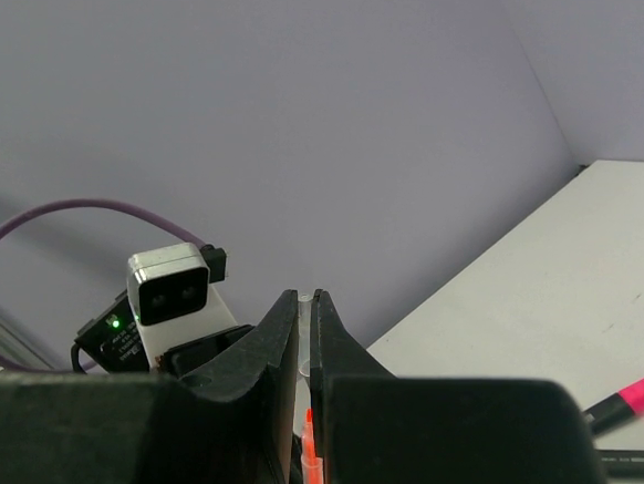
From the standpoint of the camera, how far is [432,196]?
0.827m

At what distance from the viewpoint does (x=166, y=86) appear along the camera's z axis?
66.1 cm

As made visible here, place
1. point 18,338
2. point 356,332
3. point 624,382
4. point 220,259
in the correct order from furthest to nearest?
point 356,332 > point 18,338 > point 624,382 > point 220,259

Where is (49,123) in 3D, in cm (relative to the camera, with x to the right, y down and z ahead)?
(-39.7, -17.2, 62.7)

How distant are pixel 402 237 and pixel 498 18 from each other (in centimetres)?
43.7

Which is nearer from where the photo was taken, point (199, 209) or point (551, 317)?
point (551, 317)

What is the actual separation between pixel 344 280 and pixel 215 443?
0.773m

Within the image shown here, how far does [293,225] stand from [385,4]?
40.4cm

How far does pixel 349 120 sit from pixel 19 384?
29.79 inches

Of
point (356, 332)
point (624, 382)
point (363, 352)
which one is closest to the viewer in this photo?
point (363, 352)

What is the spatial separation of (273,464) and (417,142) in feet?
2.561

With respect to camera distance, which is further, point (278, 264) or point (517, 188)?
point (517, 188)

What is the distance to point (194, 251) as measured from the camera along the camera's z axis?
0.264 m

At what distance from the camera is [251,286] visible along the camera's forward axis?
767 millimetres

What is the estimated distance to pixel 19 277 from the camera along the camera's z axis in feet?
2.121

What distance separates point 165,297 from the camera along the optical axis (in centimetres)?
25.6

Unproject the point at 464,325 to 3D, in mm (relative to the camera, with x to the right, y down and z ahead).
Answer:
(229, 134, 698)

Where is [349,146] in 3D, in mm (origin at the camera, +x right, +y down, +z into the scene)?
(47, -167, 764)

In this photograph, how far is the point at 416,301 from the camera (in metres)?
0.865

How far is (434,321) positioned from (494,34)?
1.753 ft

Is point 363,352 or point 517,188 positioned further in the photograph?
point 517,188

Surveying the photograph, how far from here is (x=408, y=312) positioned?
2.837 ft

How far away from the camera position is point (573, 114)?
81.2cm
